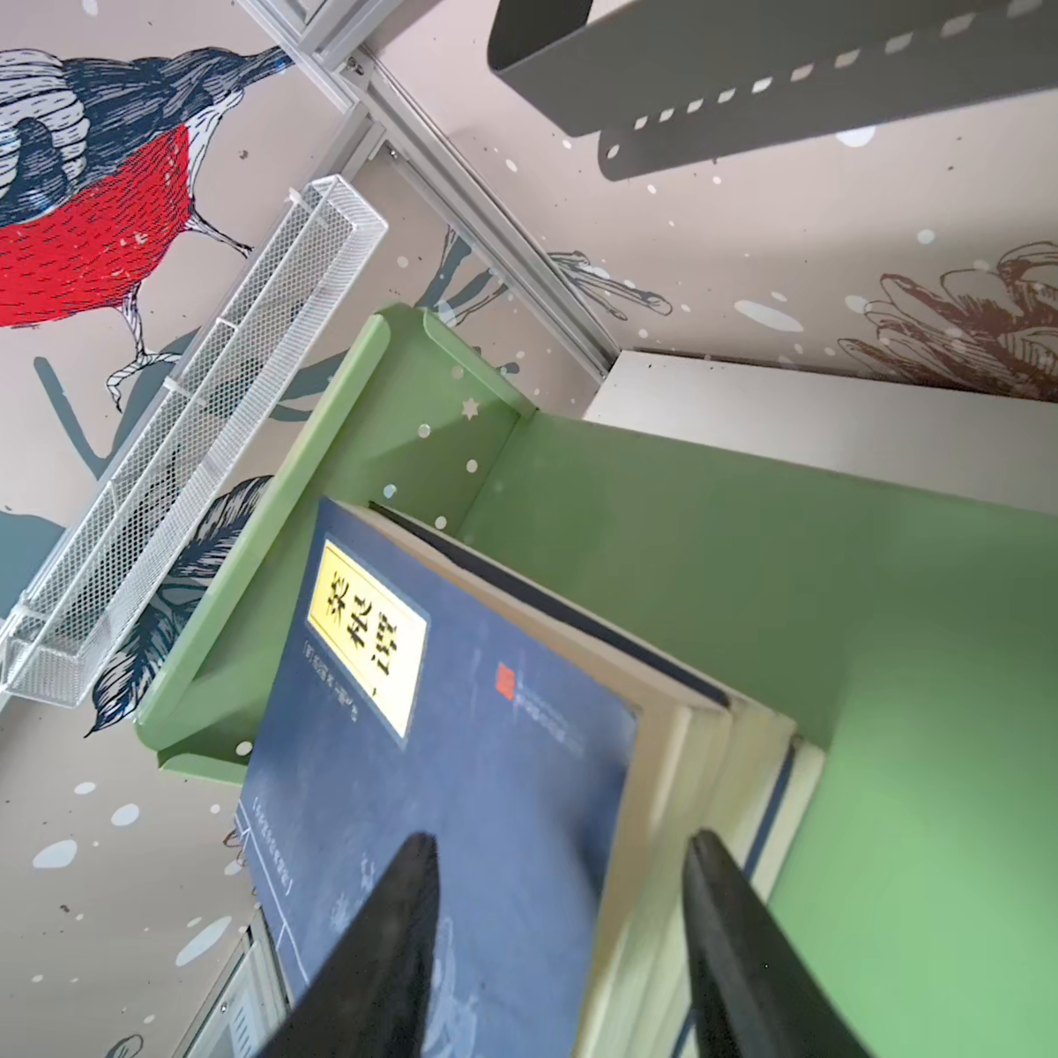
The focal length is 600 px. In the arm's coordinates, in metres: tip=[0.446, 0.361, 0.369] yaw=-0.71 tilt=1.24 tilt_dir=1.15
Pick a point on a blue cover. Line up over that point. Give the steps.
Blue cover: pixel (506, 777)
Going straight down, the gripper lands at: (588, 868)
Offset right in the image ≈ -0.020 m
Offset up in the image ≈ 0.017 m
Image right, in the arm's axes = (cos(yaw), sin(yaw)) = (cos(-0.71), sin(-0.71)) = (0.758, -0.652)
Image up, in the arm's axes = (-sin(yaw), cos(yaw)) = (0.652, 0.758)
Move = offset right * image right + offset up * image up = -0.020 * (0.758, -0.652) + 0.017 * (0.652, 0.758) = (-0.004, 0.026) m
Goal = tip + move = (0.446, 0.361) + (-0.004, 0.026) = (0.442, 0.387) m
Length of the move = sqrt((-0.004)^2 + 0.026^2) = 0.026 m
Lined up before moving (within 0.02 m)? 0.026 >= 0.02, so no
